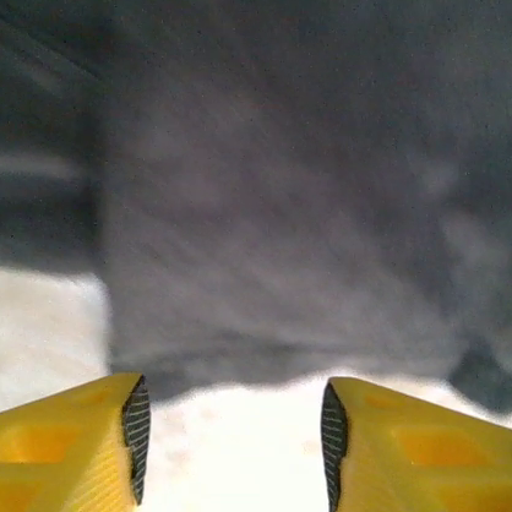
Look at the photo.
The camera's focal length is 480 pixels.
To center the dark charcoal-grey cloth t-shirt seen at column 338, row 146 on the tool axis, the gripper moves 34 mm right and 25 mm up.
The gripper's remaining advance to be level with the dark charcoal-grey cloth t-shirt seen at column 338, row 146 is 85 mm.
